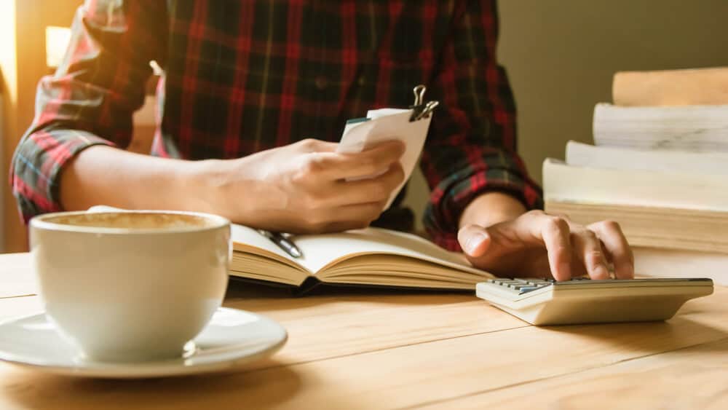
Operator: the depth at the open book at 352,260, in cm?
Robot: Somewhere near 94.3 centimetres.
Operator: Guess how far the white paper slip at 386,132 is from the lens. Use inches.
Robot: The white paper slip at 386,132 sits about 41.2 inches away.
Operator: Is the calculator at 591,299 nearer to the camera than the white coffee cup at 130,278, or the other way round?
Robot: The white coffee cup, by the look of it.
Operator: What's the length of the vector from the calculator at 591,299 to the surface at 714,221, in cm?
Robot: I get 30.8 centimetres.
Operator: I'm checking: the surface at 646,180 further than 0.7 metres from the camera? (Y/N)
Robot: Y.
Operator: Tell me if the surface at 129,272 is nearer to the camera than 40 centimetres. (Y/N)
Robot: N.
